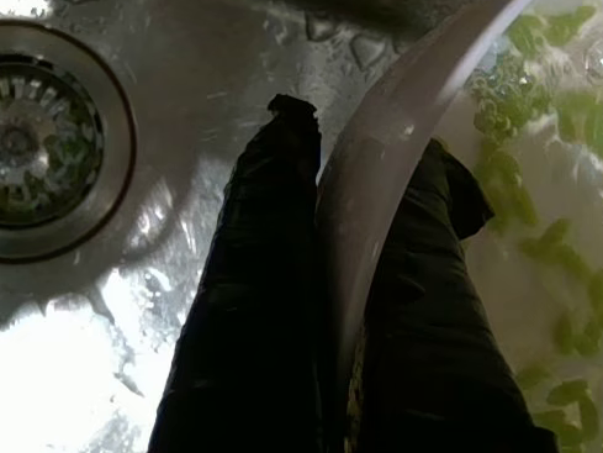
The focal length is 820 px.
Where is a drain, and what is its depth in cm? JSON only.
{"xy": [8, 121], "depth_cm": 41.8}
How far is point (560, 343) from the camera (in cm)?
16.8
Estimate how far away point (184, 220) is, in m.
0.427
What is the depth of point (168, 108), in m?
0.434
